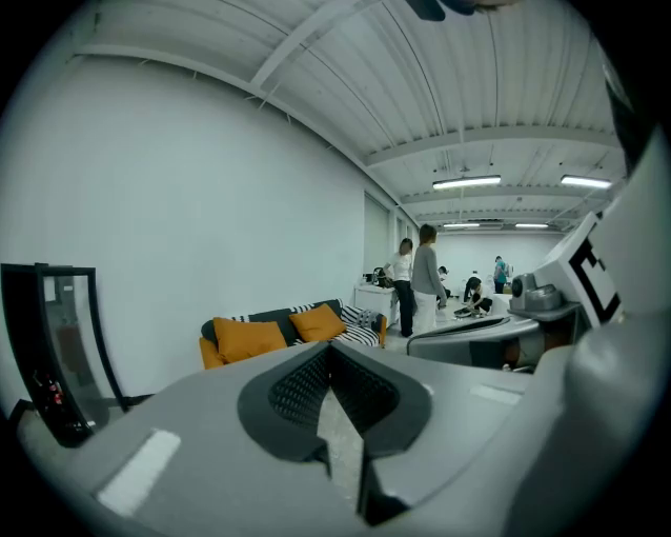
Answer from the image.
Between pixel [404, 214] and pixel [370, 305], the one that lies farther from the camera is pixel [404, 214].
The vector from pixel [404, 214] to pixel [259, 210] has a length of 4.39 m.
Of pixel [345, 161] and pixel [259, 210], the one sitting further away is pixel [345, 161].
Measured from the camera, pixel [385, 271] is 2.68 m away.
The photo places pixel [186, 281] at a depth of 0.87 m.
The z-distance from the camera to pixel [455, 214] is 4.16 m.
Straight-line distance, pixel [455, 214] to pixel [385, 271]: 3.72 m.
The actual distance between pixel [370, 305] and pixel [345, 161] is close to 2.28 m.
